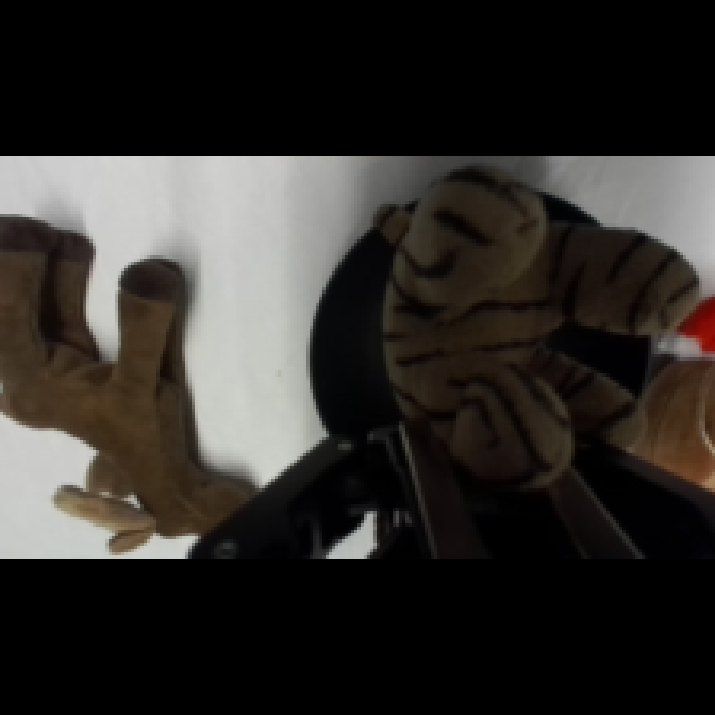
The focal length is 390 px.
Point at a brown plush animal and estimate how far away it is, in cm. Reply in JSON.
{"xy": [135, 413], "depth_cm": 22.7}
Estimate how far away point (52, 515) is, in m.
0.30
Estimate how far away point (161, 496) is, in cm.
24.4
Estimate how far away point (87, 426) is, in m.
0.23
